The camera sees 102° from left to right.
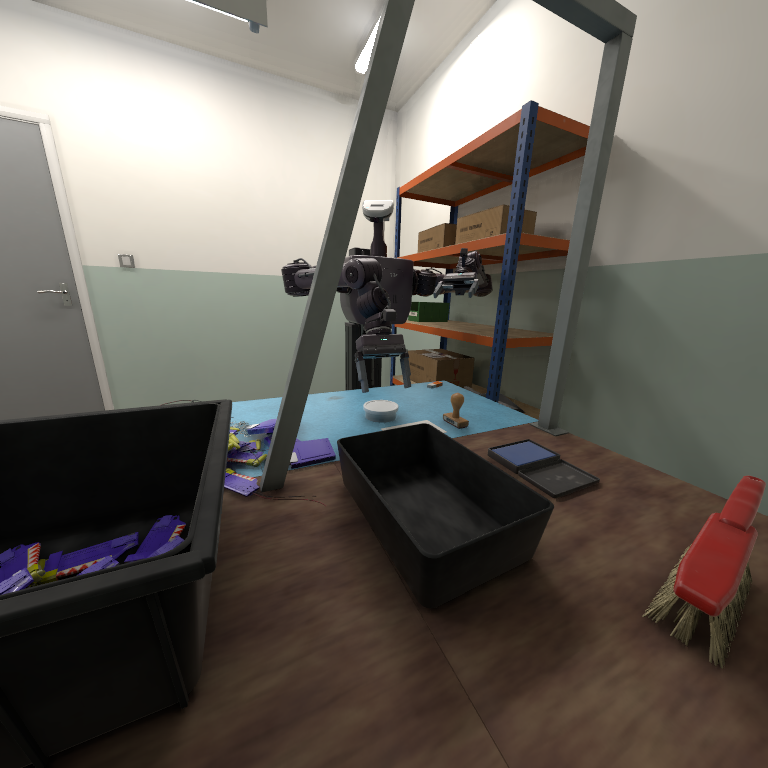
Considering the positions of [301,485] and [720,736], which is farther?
[301,485]

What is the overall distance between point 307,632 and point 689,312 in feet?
4.745

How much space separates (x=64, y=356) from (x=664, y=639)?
3.183m

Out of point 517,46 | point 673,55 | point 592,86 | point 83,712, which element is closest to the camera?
point 83,712

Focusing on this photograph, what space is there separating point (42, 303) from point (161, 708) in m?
2.930

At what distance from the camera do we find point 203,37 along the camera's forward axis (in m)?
1.950

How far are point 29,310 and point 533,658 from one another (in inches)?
123.85

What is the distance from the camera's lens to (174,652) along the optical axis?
201 millimetres

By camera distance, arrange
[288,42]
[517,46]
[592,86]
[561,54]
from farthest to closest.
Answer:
[288,42] > [517,46] > [561,54] > [592,86]

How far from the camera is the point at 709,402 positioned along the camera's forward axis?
103.3 centimetres

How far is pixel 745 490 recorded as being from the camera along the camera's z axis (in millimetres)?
370

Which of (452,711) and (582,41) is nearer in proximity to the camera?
(452,711)

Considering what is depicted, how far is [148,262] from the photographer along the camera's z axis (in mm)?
2238

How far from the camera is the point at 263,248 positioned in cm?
251.9

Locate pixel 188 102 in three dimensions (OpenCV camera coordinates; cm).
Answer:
(-134.0, -193.0, 210.8)

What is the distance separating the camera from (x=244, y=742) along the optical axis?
203 mm

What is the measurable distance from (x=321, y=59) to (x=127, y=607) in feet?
10.008

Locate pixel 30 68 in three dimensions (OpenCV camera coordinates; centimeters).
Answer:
(-205.9, -183.8, 179.1)

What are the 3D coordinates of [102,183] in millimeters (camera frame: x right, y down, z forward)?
(-1863, -1327, 2035)

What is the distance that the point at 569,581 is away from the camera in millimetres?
327

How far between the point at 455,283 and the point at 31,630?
115.3 centimetres

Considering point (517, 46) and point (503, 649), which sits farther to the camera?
point (517, 46)

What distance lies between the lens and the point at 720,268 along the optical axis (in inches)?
38.67
